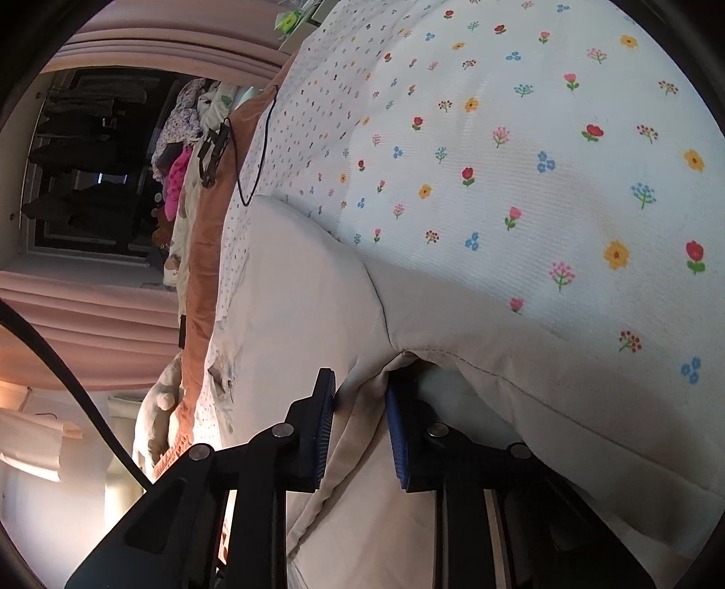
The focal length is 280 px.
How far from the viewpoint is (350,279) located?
0.520ft

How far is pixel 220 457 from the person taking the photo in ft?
0.236

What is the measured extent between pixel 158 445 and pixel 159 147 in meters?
1.427

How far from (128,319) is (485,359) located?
1.585 m

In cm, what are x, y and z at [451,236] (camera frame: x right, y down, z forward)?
(4.2, -3.1, 12.0)

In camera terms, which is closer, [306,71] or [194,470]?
[194,470]

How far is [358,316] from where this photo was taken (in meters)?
0.148

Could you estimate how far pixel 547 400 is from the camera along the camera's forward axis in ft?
0.227

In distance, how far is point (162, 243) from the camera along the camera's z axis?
1363 millimetres

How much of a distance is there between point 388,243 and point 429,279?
0.132 ft

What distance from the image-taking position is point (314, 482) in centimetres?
6.9

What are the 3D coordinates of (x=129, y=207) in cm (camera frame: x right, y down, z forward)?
(-139.0, -59.1, 123.5)

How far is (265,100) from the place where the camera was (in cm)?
46.5

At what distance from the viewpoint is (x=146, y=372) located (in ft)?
4.201

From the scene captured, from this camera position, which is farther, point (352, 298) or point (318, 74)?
point (318, 74)

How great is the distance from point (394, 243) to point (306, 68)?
0.375 metres

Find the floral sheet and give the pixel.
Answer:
(521, 150)
